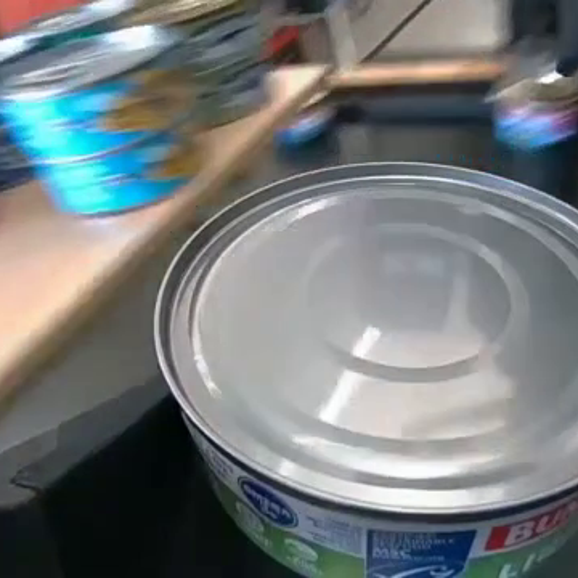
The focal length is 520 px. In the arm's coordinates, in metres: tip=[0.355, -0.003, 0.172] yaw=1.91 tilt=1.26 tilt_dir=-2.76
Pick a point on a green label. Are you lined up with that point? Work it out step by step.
Green label: pixel (304, 554)
Going straight down, the gripper lands at: (402, 384)
Error right in the picture ≈ -0.018 m
Error up in the picture ≈ -0.035 m
Picture right, in the arm's axes = (cos(yaw), sin(yaw)) = (cos(1.91), sin(1.91)) = (-0.333, 0.943)
Picture up, in the arm's axes = (-sin(yaw), cos(yaw)) = (-0.943, -0.333)
Move = error right · picture right + error up · picture up = -0.018 · (-0.333, 0.943) + (-0.035) · (-0.943, -0.333) = (0.039, -0.005) m
Goal = tip + move = (0.355, -0.003) + (0.039, -0.005) = (0.394, -0.008) m
Length of the move = √(0.039² + (-0.005)²) = 0.039 m
Lined up (within 0.02 m)? 0.039 ≥ 0.02, so no
